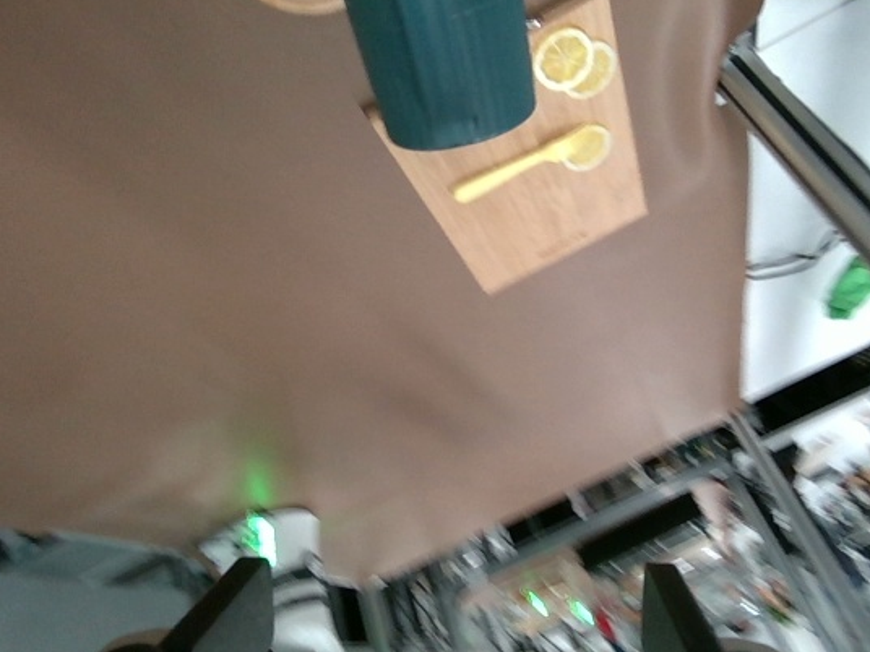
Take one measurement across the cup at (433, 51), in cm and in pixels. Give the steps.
Physical size ≈ 6.9 cm
Edges: (362, 60), (526, 40)
Size in the image = √((526 − 362)² + (60 − 40)²) = 165 px
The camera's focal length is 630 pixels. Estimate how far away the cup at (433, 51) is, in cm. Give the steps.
Distance = focal length × physical size ÷ size in the image = 630 × 6.9 ÷ 165 = 26.3 cm
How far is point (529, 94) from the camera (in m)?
0.278
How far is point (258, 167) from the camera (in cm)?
58.3
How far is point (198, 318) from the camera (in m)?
0.710
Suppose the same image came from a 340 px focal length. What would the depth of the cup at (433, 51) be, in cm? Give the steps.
Distance = focal length × physical size ÷ size in the image = 340 × 6.9 ÷ 165 = 14.2 cm
